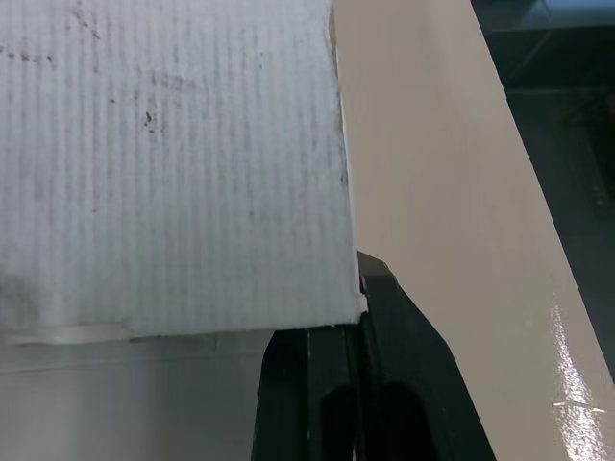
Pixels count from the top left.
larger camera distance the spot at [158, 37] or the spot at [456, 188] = spot at [456, 188]
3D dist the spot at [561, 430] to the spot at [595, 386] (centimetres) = 2.1
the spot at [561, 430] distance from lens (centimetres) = 12.5
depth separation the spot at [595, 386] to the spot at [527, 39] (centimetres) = 67.6
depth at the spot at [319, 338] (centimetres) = 6.0
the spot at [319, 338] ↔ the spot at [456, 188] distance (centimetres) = 11.5
